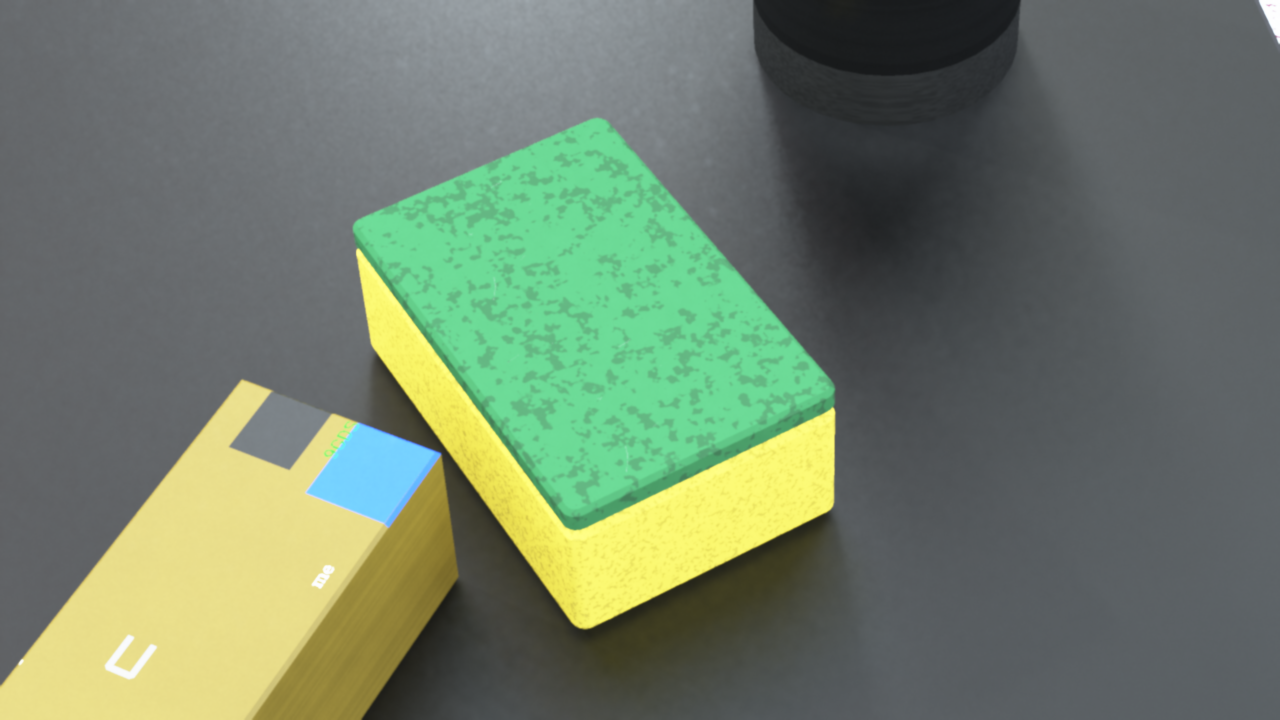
Depth estimate for the spot at (850, 655), please. Reply in plain English. In this image, the depth of the spot at (850, 655) is roughly 55.4 centimetres.
Depth estimate for the sponge @ (597, 369), please. Reply in plain English. In this image, the depth of the sponge @ (597, 369) is roughly 55.6 centimetres.
Depth estimate for the spot at (769, 321), please. Reply in plain English. In this image, the depth of the spot at (769, 321) is roughly 56.2 centimetres.
Depth estimate for the spot at (1175, 93), please. Reply in plain English. In this image, the depth of the spot at (1175, 93) is roughly 65.3 centimetres.
Depth estimate for the spot at (1117, 452), please. Reply in plain English. In this image, the depth of the spot at (1117, 452) is roughly 58.5 centimetres.
Depth estimate for the spot at (26, 73), please. Reply in plain English. In this image, the depth of the spot at (26, 73) is roughly 67.3 centimetres.
